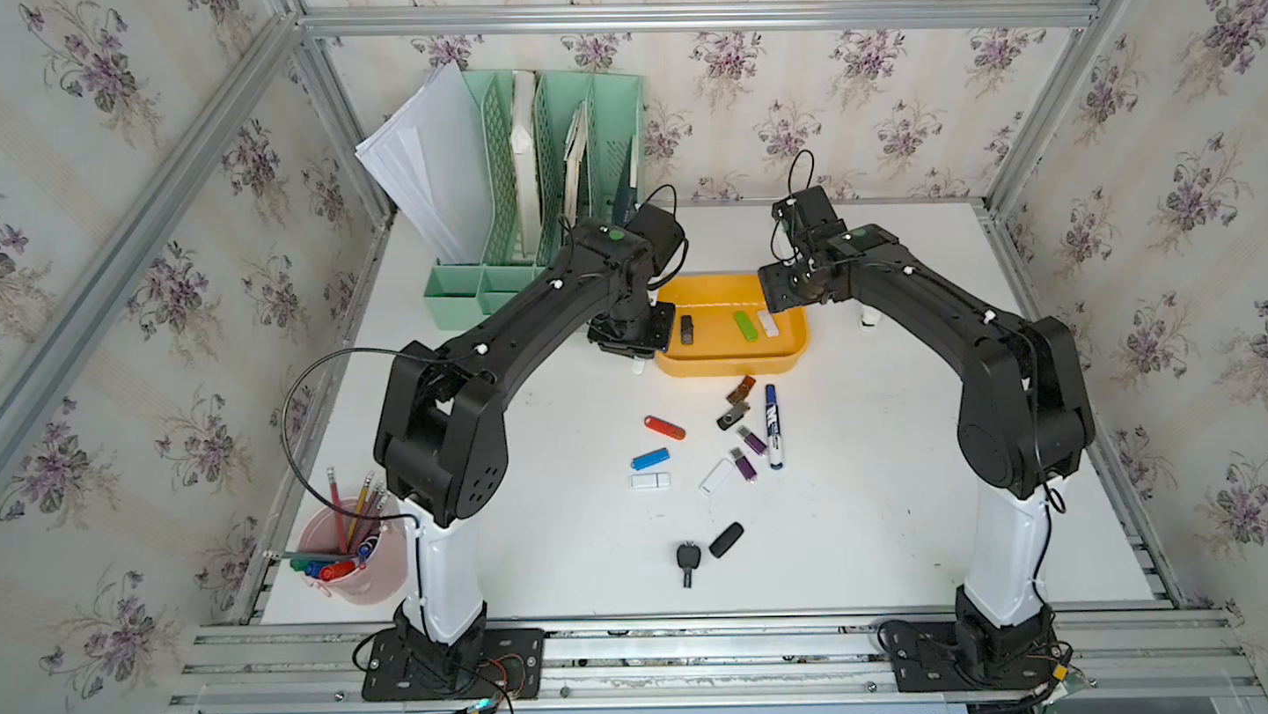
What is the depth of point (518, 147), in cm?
94.6
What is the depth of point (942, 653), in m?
0.748
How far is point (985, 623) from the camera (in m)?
0.651
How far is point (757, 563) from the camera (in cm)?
82.5
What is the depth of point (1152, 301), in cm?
90.9
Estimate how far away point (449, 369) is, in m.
0.512
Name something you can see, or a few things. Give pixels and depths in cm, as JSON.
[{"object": "blue usb drive", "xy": [659, 457], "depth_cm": 91.2}, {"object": "red usb drive", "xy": [661, 425], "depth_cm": 94.5}, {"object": "small white usb drive", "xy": [638, 481], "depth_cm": 88.2}, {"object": "black oval usb drive", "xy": [735, 530], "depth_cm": 84.6}, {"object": "white book in organizer", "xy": [524, 142], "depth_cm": 94.5}, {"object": "white paper stack", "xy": [434, 152], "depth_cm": 96.0}]
